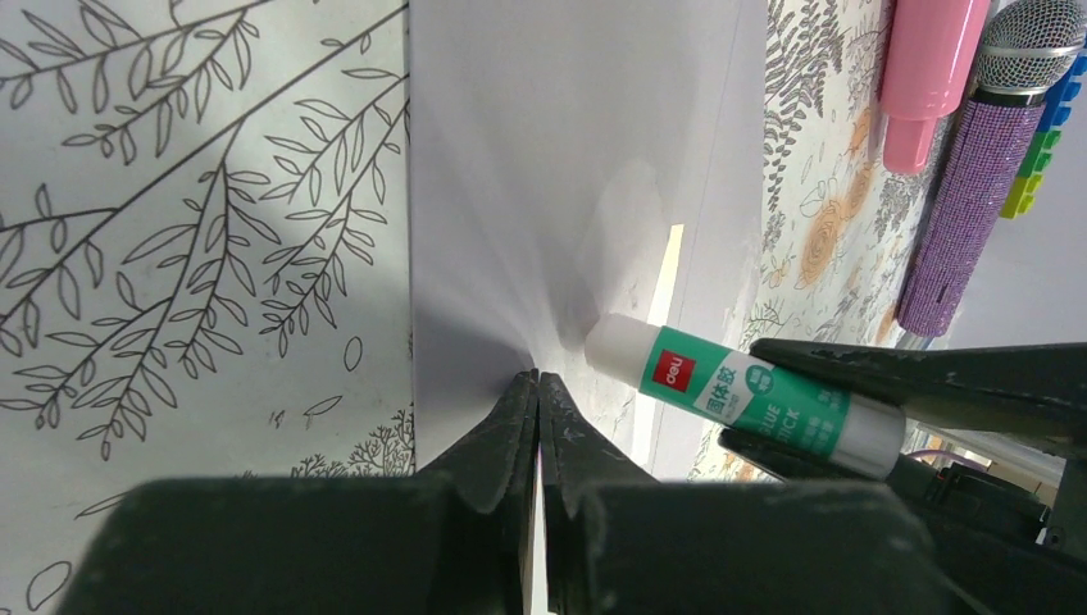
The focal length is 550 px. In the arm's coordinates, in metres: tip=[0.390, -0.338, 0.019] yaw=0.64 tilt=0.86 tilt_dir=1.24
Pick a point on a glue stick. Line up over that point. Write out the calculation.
Glue stick: pixel (744, 391)
Spot straight below the gripper: (524, 374)
Offset right in the picture ≈ 0.026 m
Offset up in the picture ≈ 0.006 m (as if seen from straight overhead; perspective puts the point's pixel below the landing spot)
Picture right, in the arm's axes = (cos(yaw), sin(yaw)) = (cos(0.64), sin(0.64)) = (0.802, 0.597)
Picture up, in the arm's axes = (-sin(yaw), cos(yaw)) = (-0.597, 0.802)
Move = offset right · picture right + offset up · picture up = 0.026 · (0.802, 0.597) + 0.006 · (-0.597, 0.802) = (0.017, 0.020) m
New position = tip + move = (0.390, -0.338) + (0.017, 0.020) = (0.407, -0.318) m
Distance to move = √(0.017² + 0.020²) = 0.026 m
Lined up to begin with (within 0.02 m)? 0.026 ≥ 0.02, so no
